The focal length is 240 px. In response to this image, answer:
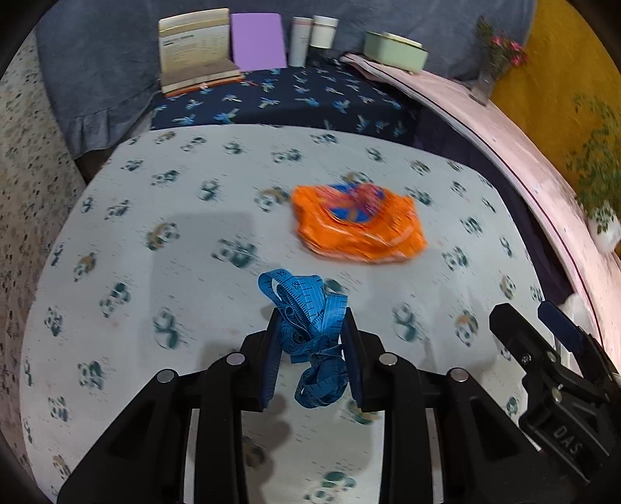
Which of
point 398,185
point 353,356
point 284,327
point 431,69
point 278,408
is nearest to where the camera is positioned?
point 353,356

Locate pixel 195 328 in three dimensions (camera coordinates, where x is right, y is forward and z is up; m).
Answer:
(-0.085, 0.155, -0.057)

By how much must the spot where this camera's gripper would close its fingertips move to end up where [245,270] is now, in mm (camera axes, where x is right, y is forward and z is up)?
(-52, 56, 20)

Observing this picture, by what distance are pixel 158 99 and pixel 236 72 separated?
0.208m

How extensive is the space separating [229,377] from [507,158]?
1.861ft

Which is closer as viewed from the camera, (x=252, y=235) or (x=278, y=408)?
(x=278, y=408)

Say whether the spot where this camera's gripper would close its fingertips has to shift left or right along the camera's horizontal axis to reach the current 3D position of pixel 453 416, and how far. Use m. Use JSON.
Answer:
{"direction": "right", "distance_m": 0.042}

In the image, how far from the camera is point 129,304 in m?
0.153

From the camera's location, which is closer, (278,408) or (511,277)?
(278,408)

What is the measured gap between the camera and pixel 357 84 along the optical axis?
587 mm

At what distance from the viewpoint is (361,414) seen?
138mm

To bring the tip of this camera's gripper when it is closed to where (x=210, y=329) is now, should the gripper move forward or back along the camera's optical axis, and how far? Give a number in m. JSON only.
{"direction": "forward", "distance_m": 0.026}

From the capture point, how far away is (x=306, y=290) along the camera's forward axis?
0.111m

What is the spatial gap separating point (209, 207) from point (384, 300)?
18.4 centimetres

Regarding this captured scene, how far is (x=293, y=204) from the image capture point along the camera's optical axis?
0.215m

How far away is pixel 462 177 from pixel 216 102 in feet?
1.620

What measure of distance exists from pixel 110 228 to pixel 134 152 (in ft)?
0.510

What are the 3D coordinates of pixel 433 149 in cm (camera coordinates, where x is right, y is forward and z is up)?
(38.5, 63.1, 32.2)

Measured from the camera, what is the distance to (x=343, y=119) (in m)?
0.507

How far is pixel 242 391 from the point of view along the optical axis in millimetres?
64

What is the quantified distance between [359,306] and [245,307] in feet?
0.289

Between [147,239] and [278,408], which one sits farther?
[147,239]

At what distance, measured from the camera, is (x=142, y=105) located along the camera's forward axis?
471 millimetres

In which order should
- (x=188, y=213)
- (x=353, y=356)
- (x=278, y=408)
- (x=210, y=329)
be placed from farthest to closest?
(x=188, y=213) > (x=210, y=329) > (x=278, y=408) > (x=353, y=356)

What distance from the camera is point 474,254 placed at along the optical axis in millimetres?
230

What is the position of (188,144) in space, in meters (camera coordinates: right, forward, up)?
(-0.171, 0.276, 0.150)

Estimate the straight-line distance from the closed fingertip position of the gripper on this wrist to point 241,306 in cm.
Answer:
6.5
